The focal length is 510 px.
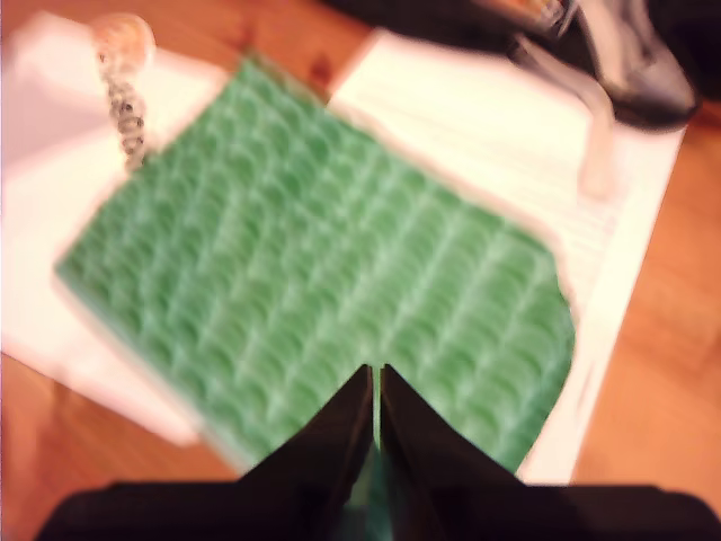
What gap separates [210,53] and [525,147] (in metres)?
0.232

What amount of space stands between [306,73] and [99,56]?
0.505 feet

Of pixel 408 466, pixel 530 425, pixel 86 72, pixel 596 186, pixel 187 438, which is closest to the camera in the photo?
pixel 408 466

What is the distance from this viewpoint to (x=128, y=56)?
370mm

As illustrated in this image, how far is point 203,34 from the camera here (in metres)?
0.380

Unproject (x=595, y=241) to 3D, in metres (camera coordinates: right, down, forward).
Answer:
(0.124, -0.017, 0.279)

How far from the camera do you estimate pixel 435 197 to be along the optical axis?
0.233 meters

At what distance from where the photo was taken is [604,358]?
24.4 cm

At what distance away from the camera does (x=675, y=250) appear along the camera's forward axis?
275 millimetres

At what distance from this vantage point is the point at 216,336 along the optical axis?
226 millimetres

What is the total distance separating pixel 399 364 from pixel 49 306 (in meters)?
0.194

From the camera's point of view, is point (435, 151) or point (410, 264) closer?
point (410, 264)

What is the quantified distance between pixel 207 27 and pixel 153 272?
0.767 ft

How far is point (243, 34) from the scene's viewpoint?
379 millimetres

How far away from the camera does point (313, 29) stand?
0.379 m

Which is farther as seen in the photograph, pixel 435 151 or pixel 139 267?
pixel 435 151

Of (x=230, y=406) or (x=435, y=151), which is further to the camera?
(x=435, y=151)

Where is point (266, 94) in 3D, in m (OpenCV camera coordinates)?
(-0.052, -0.092, 0.264)

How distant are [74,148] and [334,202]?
0.646ft

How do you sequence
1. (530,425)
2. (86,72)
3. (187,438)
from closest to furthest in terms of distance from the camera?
(530,425)
(187,438)
(86,72)

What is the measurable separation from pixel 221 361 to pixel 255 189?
0.270 ft

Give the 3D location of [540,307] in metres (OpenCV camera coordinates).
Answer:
(0.069, 0.013, 0.203)

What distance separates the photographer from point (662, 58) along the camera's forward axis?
0.316 meters
